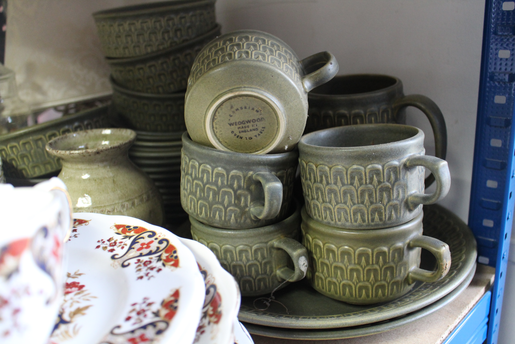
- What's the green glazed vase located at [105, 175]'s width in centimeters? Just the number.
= 7.7
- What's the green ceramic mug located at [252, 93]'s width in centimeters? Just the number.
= 8.9
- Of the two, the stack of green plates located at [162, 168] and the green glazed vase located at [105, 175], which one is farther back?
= stack of green plates
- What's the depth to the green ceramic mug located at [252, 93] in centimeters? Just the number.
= 42.0
